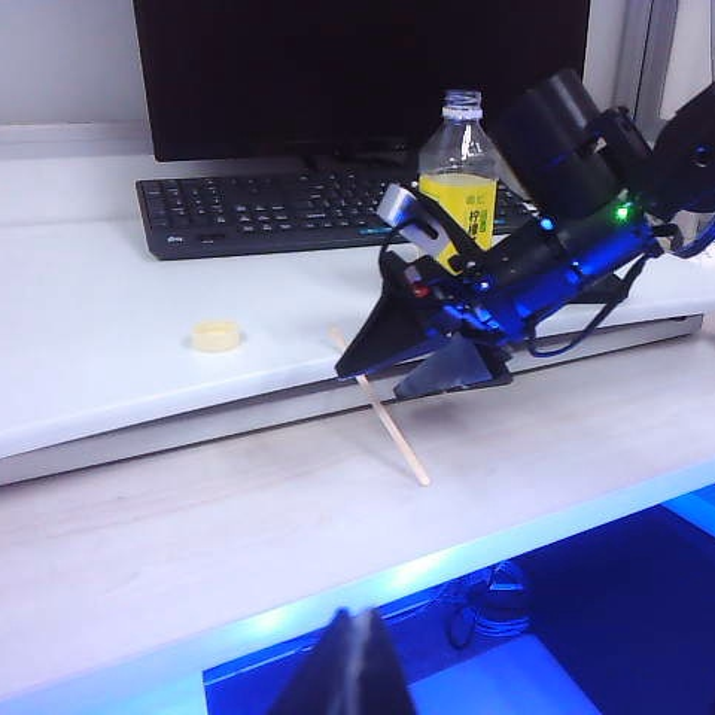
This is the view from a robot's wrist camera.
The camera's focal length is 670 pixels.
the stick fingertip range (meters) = 0.392
